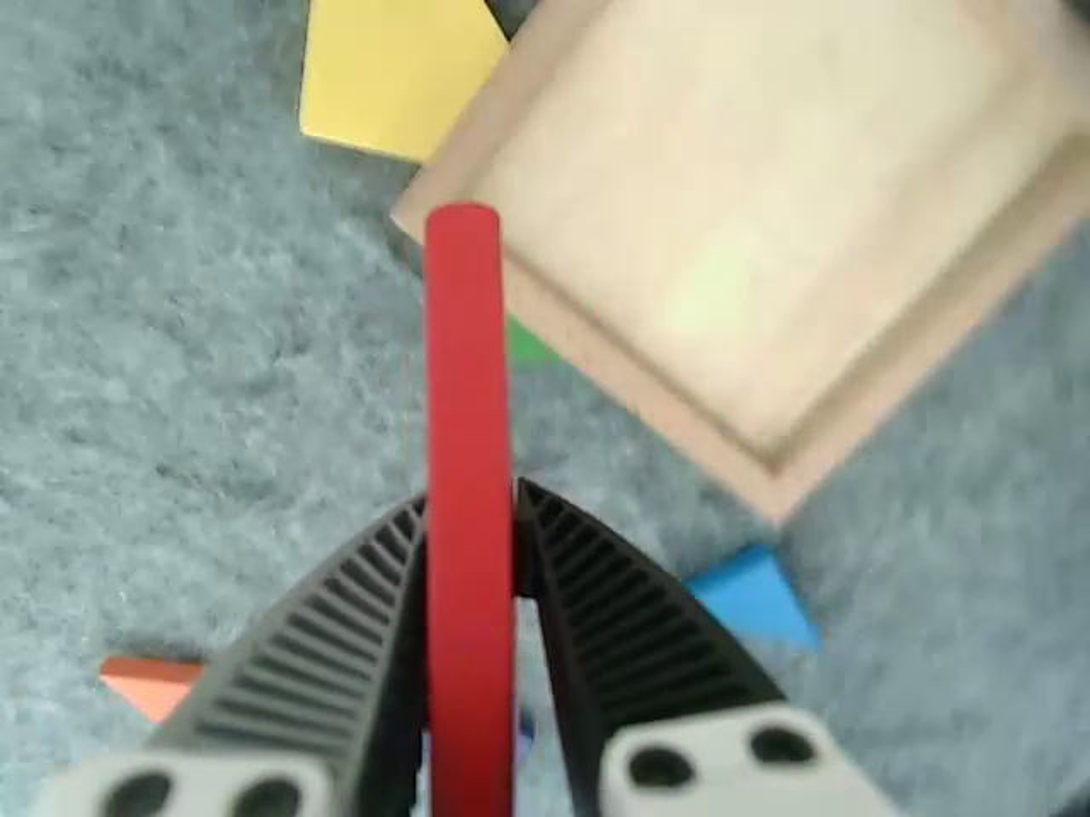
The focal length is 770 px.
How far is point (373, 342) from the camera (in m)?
0.20
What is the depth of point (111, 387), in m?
0.21
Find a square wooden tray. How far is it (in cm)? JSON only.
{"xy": [767, 205], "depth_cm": 18.0}
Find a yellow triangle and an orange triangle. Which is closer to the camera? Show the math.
Yellow triangle: pixel (395, 67), depth ≈ 17.5 cm
Orange triangle: pixel (154, 685), depth ≈ 22.5 cm
Depths: 17.5 < 22.5
Closer: yellow triangle
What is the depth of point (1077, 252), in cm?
18.6
